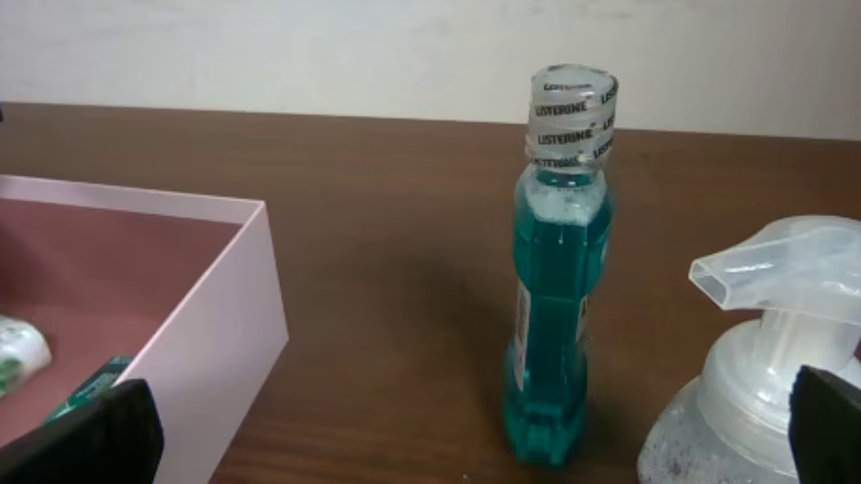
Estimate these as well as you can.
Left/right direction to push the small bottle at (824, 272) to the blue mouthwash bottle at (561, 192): left.
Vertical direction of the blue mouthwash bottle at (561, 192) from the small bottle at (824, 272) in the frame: up
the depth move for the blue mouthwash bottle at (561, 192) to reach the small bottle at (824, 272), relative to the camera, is closer
